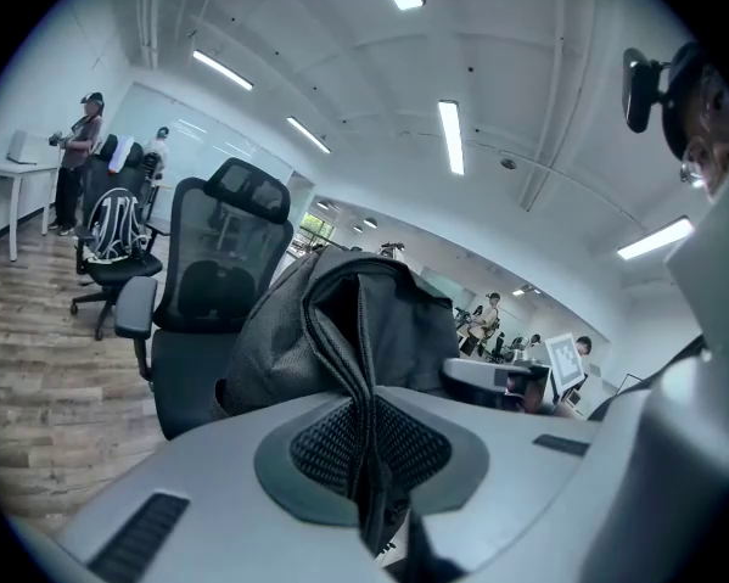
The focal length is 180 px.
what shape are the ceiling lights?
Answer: Long, thin rectangles
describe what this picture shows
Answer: A fisheye view from a gripper shows dark fabric between its jaws in a bright office-like room with a wood-look floor, swivel seats and several people.
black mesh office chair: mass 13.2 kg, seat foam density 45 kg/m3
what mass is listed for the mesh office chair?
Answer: The listed mass of the chair is 13.2 kg.
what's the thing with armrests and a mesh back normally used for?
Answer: It's an office chair, used for sitting on, usually at a desk.
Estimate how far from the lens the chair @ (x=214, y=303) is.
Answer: 2.2 feet.
